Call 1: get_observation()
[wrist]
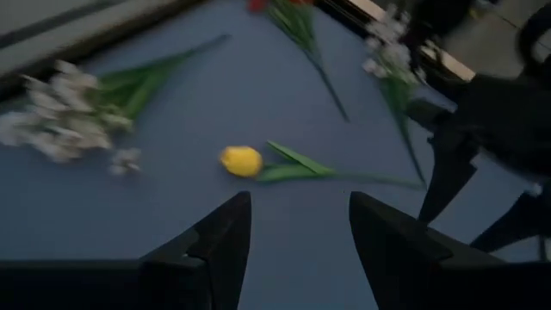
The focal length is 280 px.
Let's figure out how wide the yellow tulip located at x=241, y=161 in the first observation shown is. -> 5.0 cm
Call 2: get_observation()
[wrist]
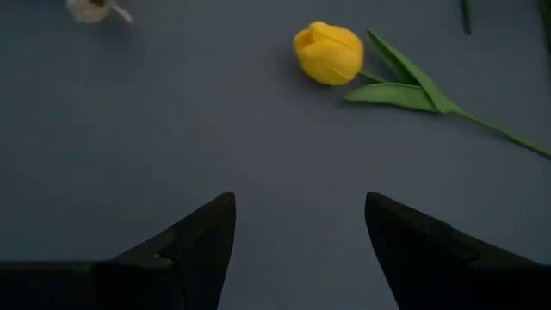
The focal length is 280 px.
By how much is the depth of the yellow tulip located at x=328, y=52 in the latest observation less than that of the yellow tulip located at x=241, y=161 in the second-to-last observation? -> 16.3 cm
